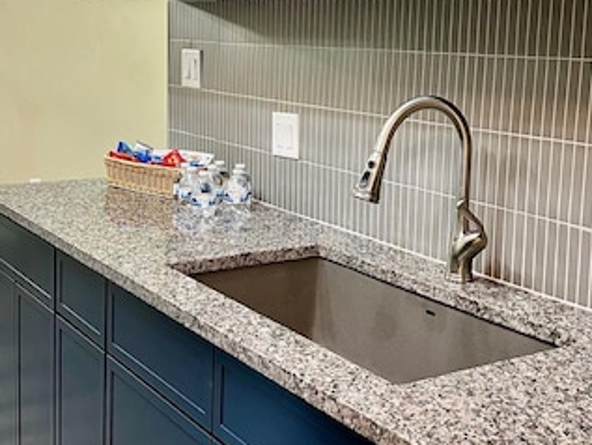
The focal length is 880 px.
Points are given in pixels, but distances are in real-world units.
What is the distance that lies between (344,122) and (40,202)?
0.93 meters

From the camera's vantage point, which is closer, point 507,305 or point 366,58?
point 507,305

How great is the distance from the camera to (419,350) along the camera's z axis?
6.10ft

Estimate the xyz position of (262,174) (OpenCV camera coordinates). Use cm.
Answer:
(-10, -14, 257)

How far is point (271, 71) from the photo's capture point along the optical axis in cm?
249

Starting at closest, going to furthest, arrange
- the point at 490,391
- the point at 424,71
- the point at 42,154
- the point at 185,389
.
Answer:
the point at 490,391 < the point at 185,389 < the point at 424,71 < the point at 42,154

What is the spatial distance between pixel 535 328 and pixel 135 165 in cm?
149

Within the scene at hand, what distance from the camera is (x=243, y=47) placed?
102 inches

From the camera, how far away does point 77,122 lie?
239 inches

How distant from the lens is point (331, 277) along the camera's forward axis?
2106 mm

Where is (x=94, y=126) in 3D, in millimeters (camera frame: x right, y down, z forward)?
(-1433, -683, 6159)

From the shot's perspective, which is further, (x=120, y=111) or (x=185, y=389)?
(x=120, y=111)

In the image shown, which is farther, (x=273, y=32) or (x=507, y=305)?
(x=273, y=32)

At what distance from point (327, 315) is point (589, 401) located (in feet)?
2.92

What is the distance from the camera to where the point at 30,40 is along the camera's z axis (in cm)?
577

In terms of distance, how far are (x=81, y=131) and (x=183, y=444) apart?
15.4 ft

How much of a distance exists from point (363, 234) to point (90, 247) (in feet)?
2.19

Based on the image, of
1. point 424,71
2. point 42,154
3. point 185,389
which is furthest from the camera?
point 42,154

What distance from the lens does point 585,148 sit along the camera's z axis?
1654 millimetres

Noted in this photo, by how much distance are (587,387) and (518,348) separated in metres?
0.31

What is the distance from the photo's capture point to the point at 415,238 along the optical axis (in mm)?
2052

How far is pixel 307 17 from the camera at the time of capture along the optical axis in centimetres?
234

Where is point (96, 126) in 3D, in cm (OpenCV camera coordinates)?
(-142, -68, 617)
